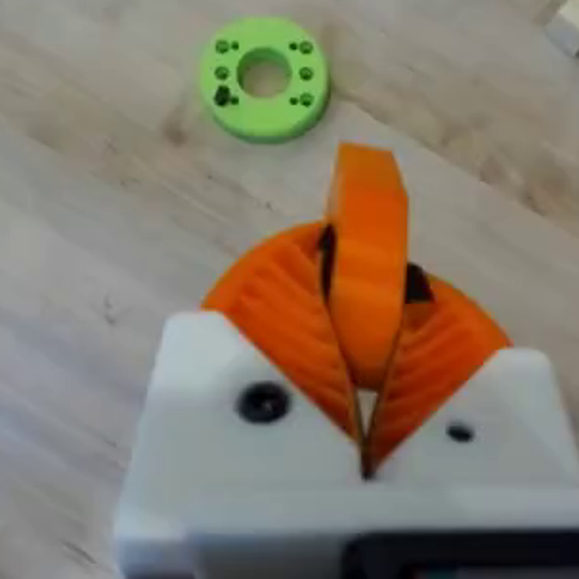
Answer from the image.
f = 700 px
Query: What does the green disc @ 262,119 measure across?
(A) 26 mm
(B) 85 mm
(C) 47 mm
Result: B
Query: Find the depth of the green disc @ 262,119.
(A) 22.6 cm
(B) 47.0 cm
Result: B
